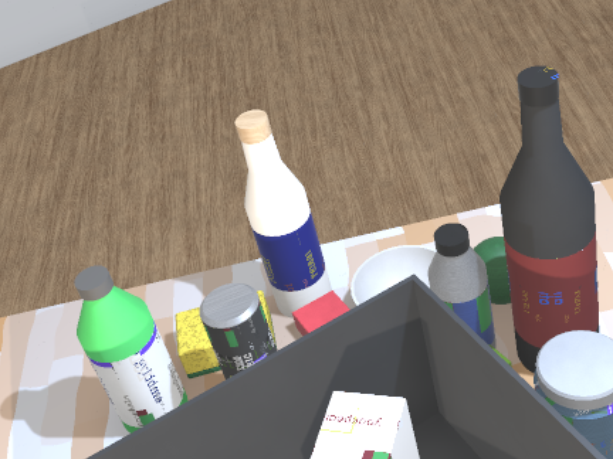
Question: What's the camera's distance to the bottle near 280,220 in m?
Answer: 0.91 meters, roughly.

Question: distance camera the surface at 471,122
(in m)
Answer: It's roughly 2.73 meters from the lens.

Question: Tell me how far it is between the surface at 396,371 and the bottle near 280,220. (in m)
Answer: It's about 0.19 meters.

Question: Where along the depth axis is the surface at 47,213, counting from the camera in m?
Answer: 2.84 meters from the camera.

